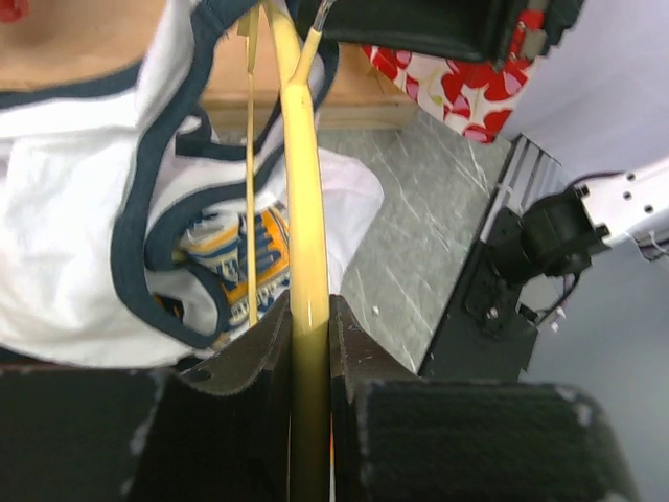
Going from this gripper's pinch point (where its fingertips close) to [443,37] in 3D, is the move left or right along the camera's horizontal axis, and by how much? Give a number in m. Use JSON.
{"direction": "right", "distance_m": 0.050}

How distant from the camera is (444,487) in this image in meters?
0.03

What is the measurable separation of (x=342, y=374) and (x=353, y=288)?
0.38 meters

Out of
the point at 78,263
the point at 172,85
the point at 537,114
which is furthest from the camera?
the point at 537,114

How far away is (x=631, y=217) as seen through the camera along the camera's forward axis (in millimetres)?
390

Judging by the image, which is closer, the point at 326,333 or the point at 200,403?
the point at 200,403

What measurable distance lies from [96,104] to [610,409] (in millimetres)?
642

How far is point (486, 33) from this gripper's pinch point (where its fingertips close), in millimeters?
119

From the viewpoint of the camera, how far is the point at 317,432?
102mm

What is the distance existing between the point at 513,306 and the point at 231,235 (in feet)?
1.35

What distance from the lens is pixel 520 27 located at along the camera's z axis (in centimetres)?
14.4

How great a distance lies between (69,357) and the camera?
0.25m

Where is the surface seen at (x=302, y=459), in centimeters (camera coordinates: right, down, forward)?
(-0.7, 5.1, 10.0)

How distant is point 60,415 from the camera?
32mm

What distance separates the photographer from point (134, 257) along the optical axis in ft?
0.67

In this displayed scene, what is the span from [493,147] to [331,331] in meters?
0.66

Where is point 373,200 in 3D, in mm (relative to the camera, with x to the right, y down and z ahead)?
(48, -63, 485)

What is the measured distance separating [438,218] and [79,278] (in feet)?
1.45

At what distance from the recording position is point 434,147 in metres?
0.61

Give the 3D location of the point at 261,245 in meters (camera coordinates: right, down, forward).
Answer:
(-0.048, -0.006, 0.278)

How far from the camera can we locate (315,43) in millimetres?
145

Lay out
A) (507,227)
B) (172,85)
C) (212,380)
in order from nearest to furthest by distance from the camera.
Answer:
(212,380) < (172,85) < (507,227)

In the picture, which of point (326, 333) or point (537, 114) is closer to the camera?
point (326, 333)

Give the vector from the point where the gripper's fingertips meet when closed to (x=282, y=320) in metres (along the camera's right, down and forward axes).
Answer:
(-0.008, 0.001, -0.037)

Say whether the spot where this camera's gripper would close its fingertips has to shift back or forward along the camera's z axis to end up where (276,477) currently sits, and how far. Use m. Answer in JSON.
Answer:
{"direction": "back", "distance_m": 0.062}

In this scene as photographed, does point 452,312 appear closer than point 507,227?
Yes

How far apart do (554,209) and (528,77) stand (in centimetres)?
16.1
